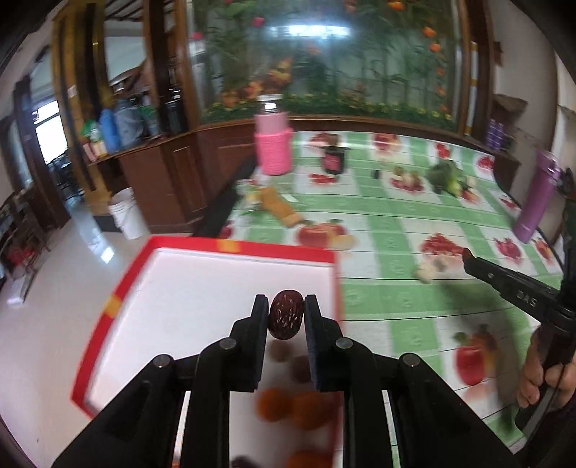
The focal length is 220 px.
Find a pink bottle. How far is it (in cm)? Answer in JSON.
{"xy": [273, 143], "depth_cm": 43.6}
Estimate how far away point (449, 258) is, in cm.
27.2
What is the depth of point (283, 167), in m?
0.482
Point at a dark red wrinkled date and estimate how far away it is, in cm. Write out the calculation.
Location: (286, 315)
Endpoints: (280, 340), (291, 289)
Size in the image = sqrt((291 - 280)^2 + (340 - 289)^2) = 52 px
True size ≈ 2.9 cm
Depth = focal length * true size / size in the image = 220 * 2.9 / 52 = 12.3 cm
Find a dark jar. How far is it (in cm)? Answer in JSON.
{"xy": [332, 160], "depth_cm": 46.3}
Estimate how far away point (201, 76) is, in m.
1.010
